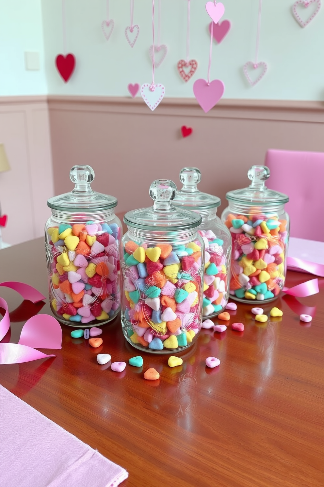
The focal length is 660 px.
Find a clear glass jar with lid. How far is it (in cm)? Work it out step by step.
Location: (161, 274)
Opposite edges: (161, 351), (162, 179)
Span in the image = √((162 - 161)² + (351 - 179)²) = 172 px
Real span ≈ 24.5 cm
Depth = focal length · real span / span in the image = 660 · 24.5 / 172 = 94.0 cm
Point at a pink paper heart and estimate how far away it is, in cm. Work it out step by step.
Location: (41, 333)
Opposite edges: (21, 333), (61, 333)
Span in the image = 61 - 21 = 40 px
Real span ≈ 6.0 cm
Depth = focal length · real span / span in the image = 660 · 6.0 / 40 = 99.0 cm
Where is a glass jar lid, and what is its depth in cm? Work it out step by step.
Location: (162, 211)
Opposite edges: (125, 213), (200, 216)
Span in the image = √((200 - 125)² + (216 - 213)²) = 75 px
Real span ≈ 10.7 cm
Depth = focal length · real span / span in the image = 660 · 10.7 / 75 = 94.2 cm
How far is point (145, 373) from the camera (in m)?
0.913
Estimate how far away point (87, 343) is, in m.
0.996
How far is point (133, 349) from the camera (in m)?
0.981
